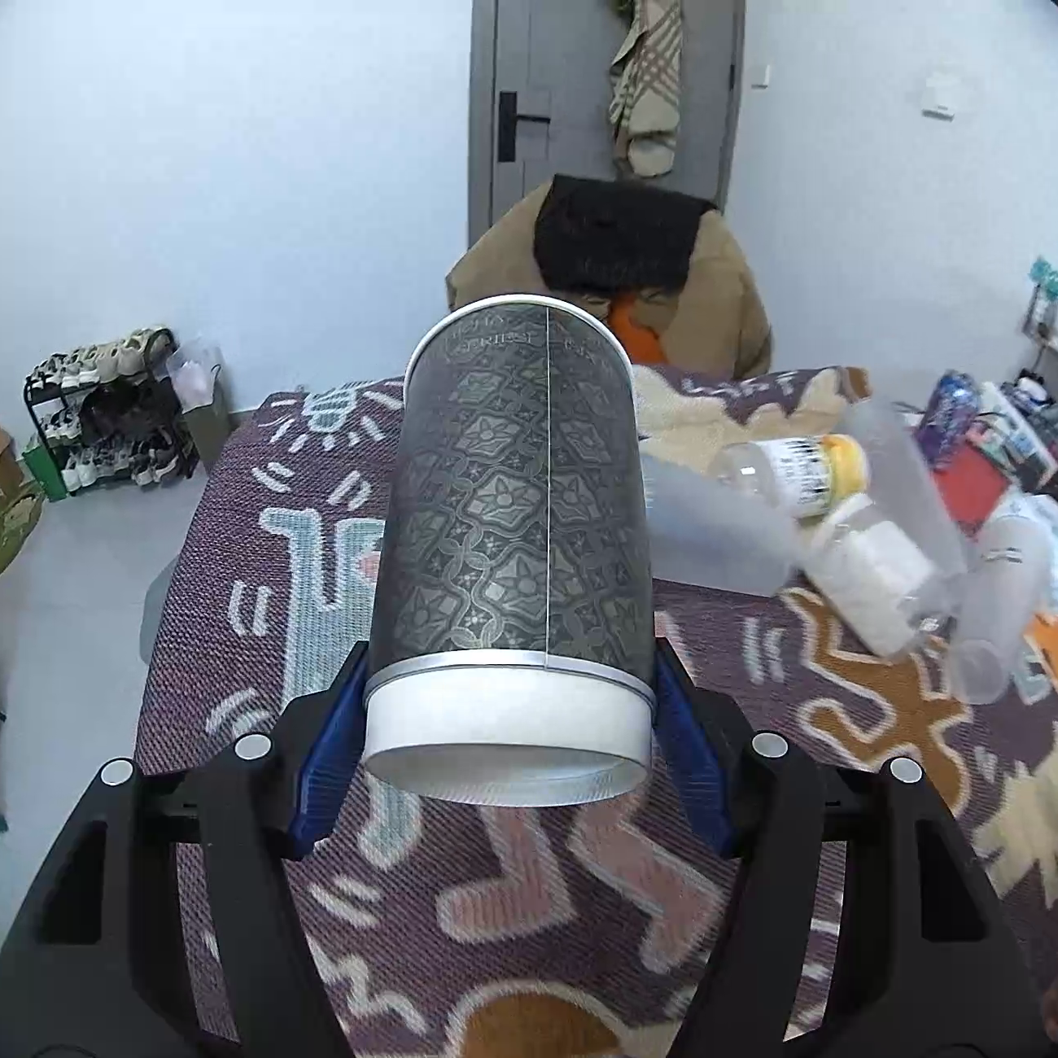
Planning a pinch grasp on the dark grey paper cup at [511, 640]: how wide is it? Roughly is fine. Answer in a sentence.
=> The width of the dark grey paper cup at [511, 640] is 6 cm.
Tell me: the dark grey paper cup at [511, 640] or the patterned rug at [457, 927], which is nearer the camera? Answer in a sentence.
=> Measured from the camera, the closer of the dark grey paper cup at [511, 640] and the patterned rug at [457, 927] is the dark grey paper cup.
